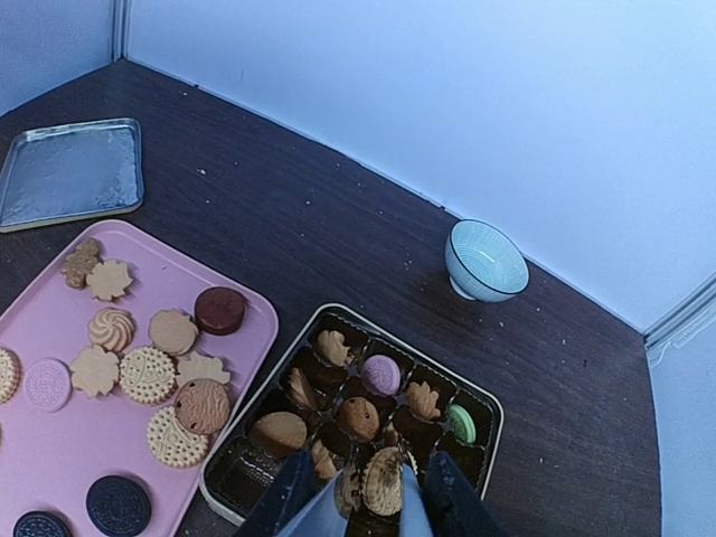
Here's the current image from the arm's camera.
Which one is closer to the lens, point column 688, row 205 or point column 298, row 387, in this image?
=> Point column 298, row 387.
Identify whichever of point column 681, row 346 and point column 394, row 357 lies farther from the camera.
=> Point column 681, row 346.
Is point column 378, row 311 nearer the camera than point column 427, row 413 is?
=> No.
